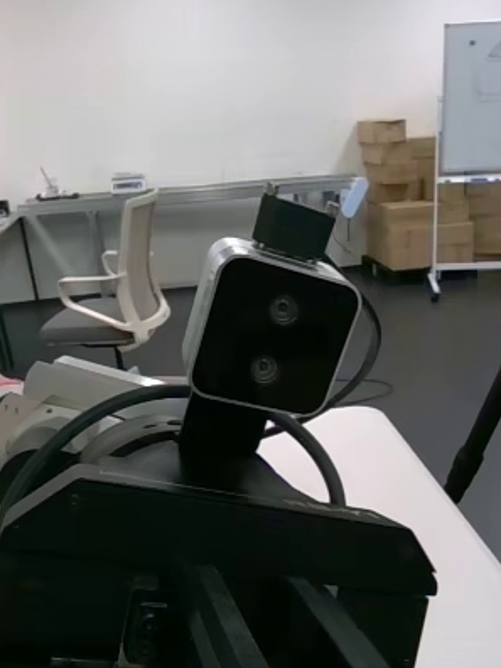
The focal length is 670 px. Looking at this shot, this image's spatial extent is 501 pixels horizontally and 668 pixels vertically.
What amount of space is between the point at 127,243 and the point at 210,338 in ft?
8.485

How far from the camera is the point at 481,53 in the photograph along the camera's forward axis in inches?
161.79

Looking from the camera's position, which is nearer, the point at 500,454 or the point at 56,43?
the point at 500,454

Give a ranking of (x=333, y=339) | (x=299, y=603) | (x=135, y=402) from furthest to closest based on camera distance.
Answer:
(x=135, y=402), (x=333, y=339), (x=299, y=603)

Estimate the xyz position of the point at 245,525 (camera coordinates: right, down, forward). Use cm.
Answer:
(-0.1, 4.9, 16.7)

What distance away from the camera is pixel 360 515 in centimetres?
17.8

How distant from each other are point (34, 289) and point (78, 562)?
4.861m

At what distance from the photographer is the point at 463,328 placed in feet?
13.026

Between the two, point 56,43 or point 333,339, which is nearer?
point 333,339

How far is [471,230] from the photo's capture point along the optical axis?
185.16 inches

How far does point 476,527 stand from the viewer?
203.2 centimetres

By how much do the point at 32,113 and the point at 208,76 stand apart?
1183 millimetres

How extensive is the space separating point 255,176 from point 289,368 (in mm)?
4874

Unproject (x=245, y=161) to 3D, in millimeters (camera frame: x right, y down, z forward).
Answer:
(-28, -1212, 4894)

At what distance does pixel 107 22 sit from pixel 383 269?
246.1cm

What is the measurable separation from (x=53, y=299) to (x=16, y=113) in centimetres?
121.3

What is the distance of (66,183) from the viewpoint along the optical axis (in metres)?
4.734

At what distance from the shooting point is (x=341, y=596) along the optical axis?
0.171m

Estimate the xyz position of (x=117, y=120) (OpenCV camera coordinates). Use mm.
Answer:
(-886, -1416, 4706)

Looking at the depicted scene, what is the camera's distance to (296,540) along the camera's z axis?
16.9cm

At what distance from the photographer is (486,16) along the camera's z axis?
4.945m

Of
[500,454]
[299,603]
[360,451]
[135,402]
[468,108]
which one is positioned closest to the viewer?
[299,603]
